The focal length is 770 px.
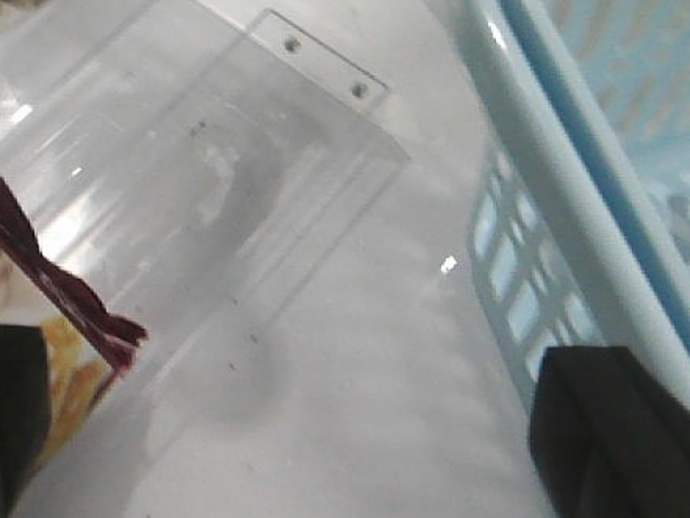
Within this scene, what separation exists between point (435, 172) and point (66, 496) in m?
0.231

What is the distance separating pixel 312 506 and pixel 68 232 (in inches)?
6.86

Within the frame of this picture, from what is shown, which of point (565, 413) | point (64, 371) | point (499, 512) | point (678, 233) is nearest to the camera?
point (565, 413)

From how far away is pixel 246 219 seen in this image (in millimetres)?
382

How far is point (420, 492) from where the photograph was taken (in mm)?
337

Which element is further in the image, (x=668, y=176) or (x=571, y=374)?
(x=668, y=176)

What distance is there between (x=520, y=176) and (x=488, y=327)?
17.6 cm

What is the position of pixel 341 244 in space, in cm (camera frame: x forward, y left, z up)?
(38.0, 0.2, 0.7)

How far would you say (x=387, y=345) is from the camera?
0.362 meters

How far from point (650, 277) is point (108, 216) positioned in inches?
10.81

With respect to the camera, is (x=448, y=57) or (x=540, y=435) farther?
(x=448, y=57)

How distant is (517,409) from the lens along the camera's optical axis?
354mm

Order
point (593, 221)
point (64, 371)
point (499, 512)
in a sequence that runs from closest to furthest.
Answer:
point (593, 221) < point (64, 371) < point (499, 512)

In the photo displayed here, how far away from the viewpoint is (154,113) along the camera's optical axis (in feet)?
1.325

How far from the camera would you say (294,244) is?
0.379 metres

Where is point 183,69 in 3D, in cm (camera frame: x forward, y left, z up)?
(41.7, 8.9, 10.5)

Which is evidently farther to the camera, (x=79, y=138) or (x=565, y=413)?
(x=79, y=138)

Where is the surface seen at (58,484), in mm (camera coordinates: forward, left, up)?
(327, 121, -95)

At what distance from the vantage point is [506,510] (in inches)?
13.24

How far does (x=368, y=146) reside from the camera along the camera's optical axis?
0.404 m

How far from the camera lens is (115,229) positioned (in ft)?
1.232

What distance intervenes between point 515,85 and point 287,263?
0.198m

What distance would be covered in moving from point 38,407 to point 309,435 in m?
0.253
